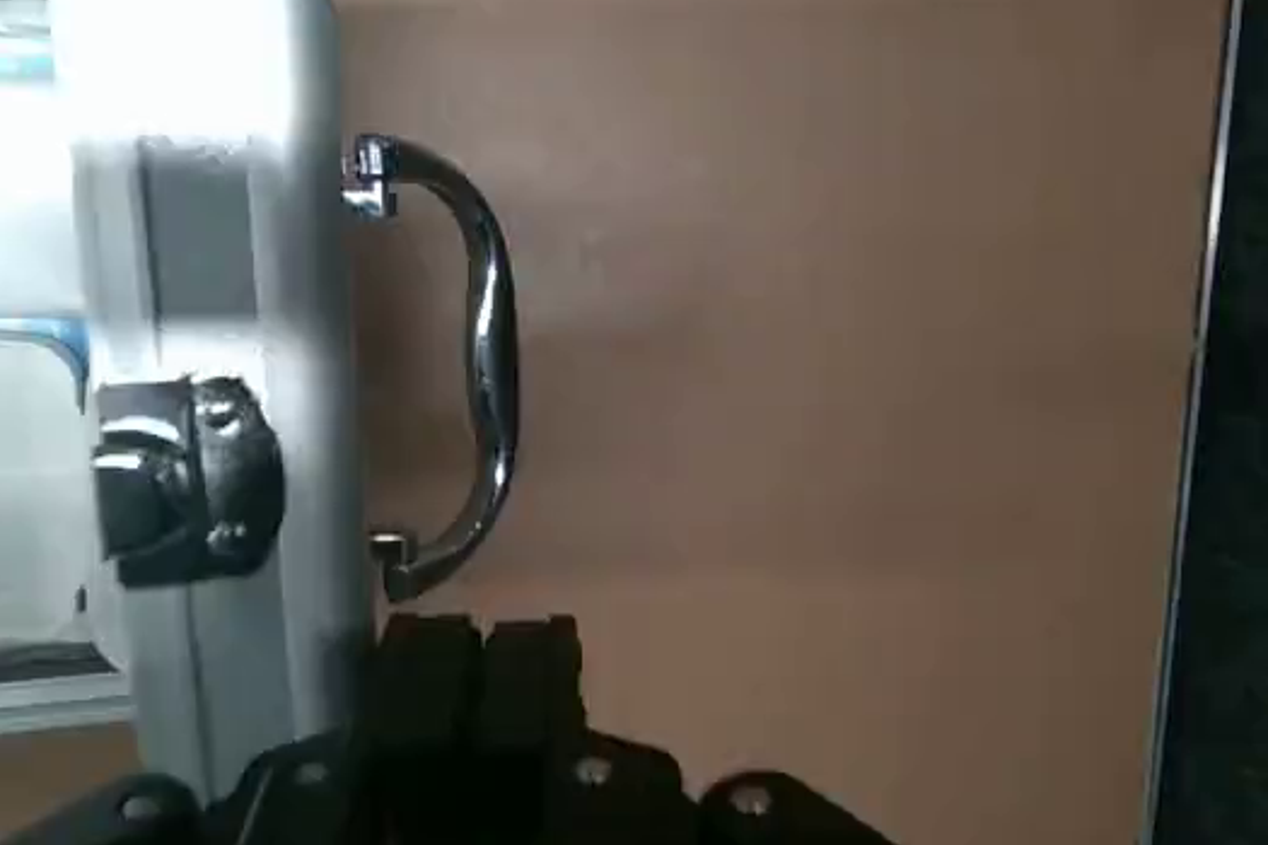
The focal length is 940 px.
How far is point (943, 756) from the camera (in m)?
0.506
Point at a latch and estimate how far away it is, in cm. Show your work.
Pixel: (184, 479)
Edge pixels: (179, 380), (198, 580)
Span in pixels = √((198 − 179)² + (580 − 380)²) = 201 px
Actual span ≈ 3.2 cm
Depth = focal length × actual span / span in pixels = 940 × 3.2 / 201 = 15.0 cm
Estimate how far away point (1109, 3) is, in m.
0.452
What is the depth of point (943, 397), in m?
0.471
